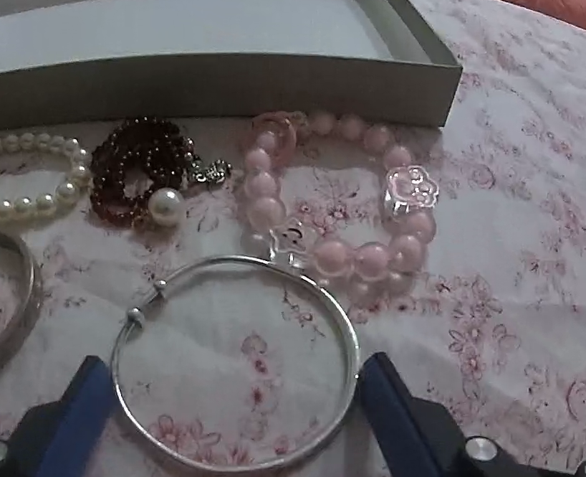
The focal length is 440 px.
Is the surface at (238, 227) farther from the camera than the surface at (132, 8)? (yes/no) No
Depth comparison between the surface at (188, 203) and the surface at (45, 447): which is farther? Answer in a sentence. In this photo, of the surface at (188, 203) and the surface at (45, 447), the more distant one is the surface at (188, 203).
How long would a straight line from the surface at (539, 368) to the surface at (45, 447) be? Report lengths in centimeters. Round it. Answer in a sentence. The real-world distance between the surface at (539, 368) and the surface at (45, 447) is approximately 15cm.
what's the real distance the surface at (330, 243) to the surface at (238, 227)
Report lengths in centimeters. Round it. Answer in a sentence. The distance of the surface at (330, 243) from the surface at (238, 227) is about 3cm.
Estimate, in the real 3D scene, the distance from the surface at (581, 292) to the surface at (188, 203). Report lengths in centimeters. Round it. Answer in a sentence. The direct distance between the surface at (581, 292) and the surface at (188, 203) works out to 16cm.
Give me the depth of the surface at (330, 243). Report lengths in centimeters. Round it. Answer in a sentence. The z-distance from the camera to the surface at (330, 243) is 14cm.
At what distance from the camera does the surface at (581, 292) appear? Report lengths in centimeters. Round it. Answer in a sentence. Judging by eye, the surface at (581, 292) is 15cm from the camera.
